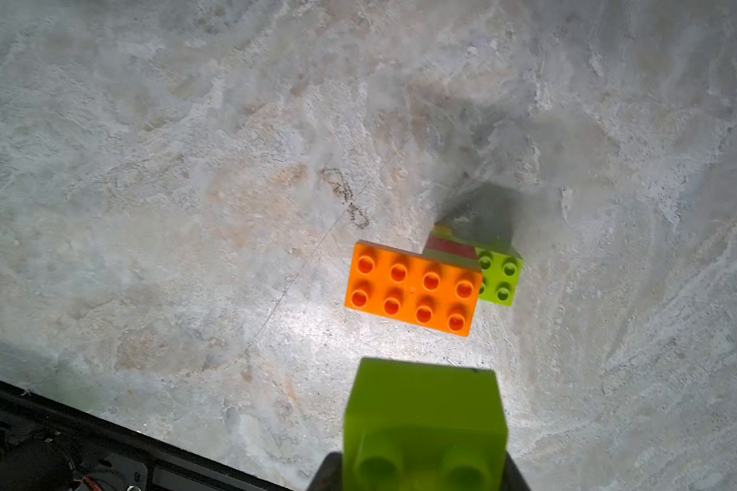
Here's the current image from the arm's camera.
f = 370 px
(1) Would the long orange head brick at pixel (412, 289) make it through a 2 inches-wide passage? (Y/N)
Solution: Y
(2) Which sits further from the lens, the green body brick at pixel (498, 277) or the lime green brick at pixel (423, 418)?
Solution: the green body brick
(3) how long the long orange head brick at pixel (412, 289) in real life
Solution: about 2.6 inches
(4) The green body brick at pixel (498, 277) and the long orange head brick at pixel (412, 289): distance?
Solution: about 3.1 inches
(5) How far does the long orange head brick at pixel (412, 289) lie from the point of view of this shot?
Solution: about 7.6 inches
